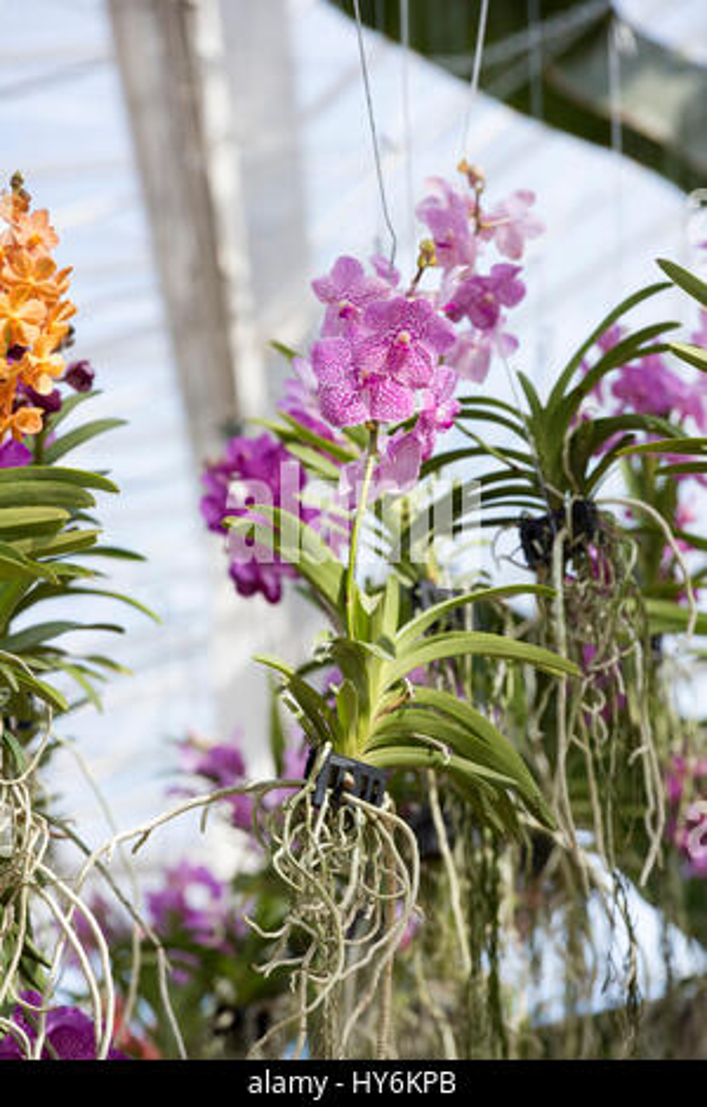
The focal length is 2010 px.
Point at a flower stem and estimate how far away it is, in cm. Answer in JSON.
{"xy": [359, 526], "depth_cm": 149.3}
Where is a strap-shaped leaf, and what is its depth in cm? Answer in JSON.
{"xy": [479, 651], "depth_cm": 152.7}
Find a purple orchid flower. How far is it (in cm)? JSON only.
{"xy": [347, 295], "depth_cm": 152.1}
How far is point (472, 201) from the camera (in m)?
1.79
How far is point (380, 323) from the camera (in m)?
1.50
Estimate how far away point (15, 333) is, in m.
1.50
